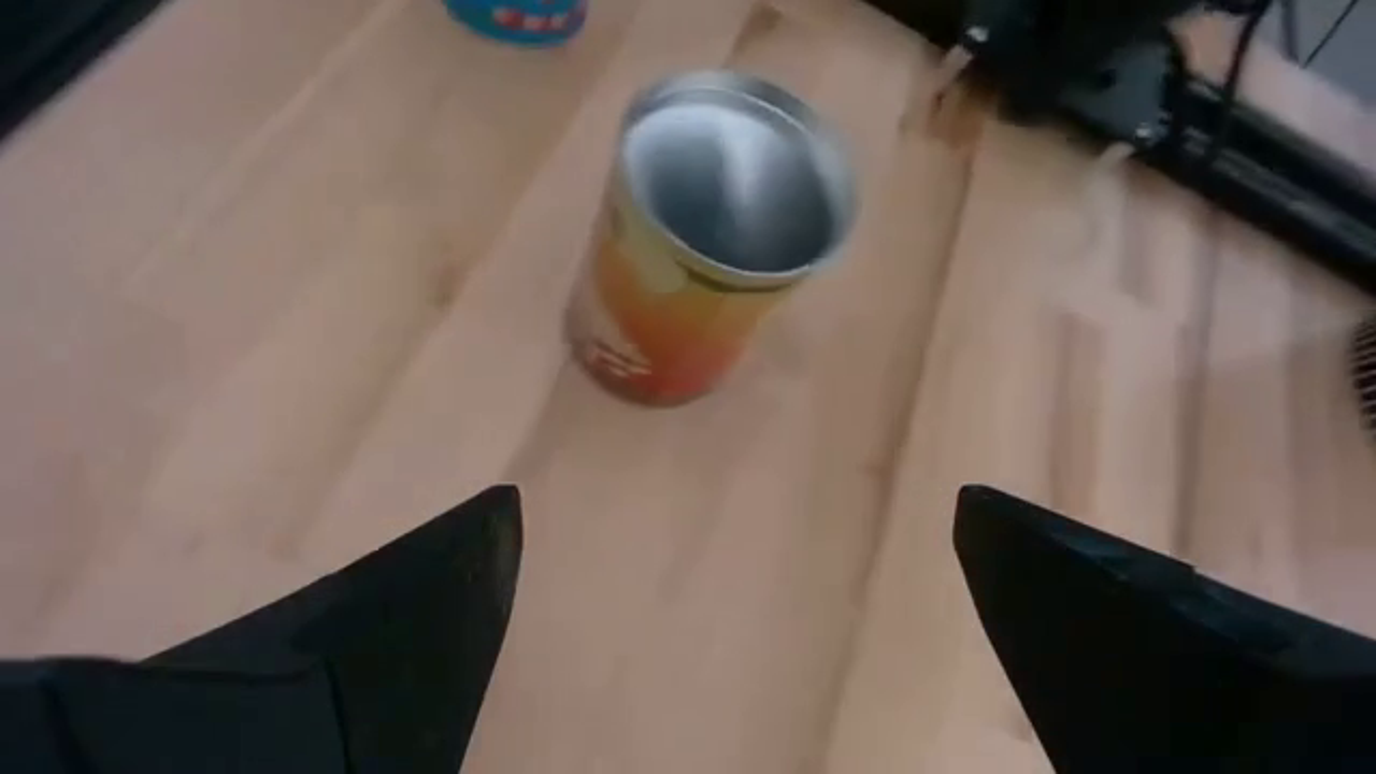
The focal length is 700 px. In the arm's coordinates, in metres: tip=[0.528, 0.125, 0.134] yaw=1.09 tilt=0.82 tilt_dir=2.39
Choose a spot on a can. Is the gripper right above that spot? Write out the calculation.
Can: at (727, 203)
Where the gripper would land: (595, 612)
Error right in the picture ≈ 0.013 m
Error up in the picture ≈ 0.095 m
Picture right, in the arm's axes = (cos(yaw), sin(yaw)) = (cos(1.09), sin(1.09)) = (0.462, 0.887)
Picture up, in the arm's axes = (-sin(yaw), cos(yaw)) = (-0.887, 0.462)
Move = error right × picture right + error up × picture up = 0.013 × (0.462, 0.887) + 0.095 × (-0.887, 0.462) = (-0.078, 0.055) m
Goal = tip + move = (0.528, 0.125) + (-0.078, 0.055) = (0.450, 0.180) m
Length of the move = √((-0.078)² + 0.055²) = 0.095 m
Lined up (within 0.02 m)? 0.095 ≥ 0.02, so no
